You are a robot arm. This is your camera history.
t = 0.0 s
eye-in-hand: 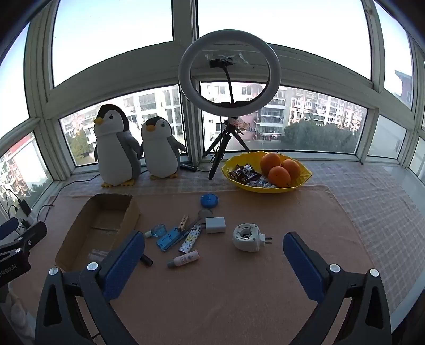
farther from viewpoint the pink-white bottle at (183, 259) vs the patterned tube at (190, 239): The patterned tube
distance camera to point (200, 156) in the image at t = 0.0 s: 62.6 centimeters
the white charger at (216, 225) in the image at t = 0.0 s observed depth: 37.6 centimeters
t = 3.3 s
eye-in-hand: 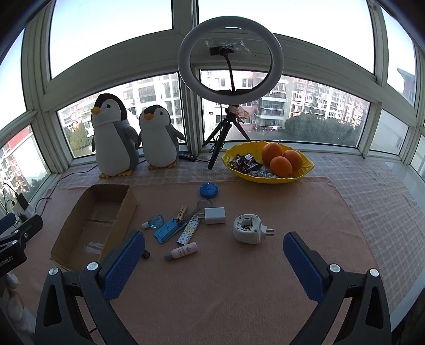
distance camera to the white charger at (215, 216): 36.6 centimeters
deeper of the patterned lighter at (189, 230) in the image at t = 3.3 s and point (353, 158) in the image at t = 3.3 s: Point (353, 158) in the image at t = 3.3 s
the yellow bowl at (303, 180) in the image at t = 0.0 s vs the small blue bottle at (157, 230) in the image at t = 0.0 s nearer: The small blue bottle
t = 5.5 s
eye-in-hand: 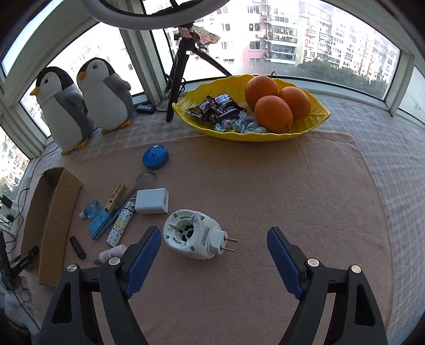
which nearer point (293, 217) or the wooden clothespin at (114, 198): Point (293, 217)
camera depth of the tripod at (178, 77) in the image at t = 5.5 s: 27.6 centimeters
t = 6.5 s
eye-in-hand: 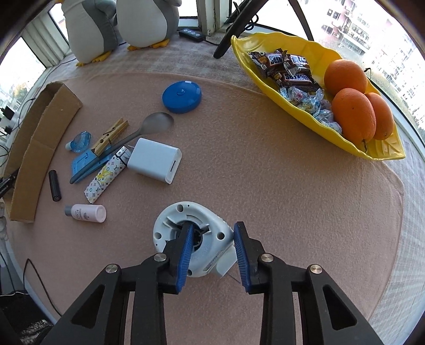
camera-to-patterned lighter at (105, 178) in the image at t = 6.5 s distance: 16.1 centimeters
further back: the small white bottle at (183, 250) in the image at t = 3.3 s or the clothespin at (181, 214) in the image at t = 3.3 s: The clothespin
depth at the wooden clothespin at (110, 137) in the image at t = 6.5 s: 16.6 centimeters
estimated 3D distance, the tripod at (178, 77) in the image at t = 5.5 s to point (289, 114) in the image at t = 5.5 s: 22.7 centimeters
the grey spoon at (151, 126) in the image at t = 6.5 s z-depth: 17.4 centimeters
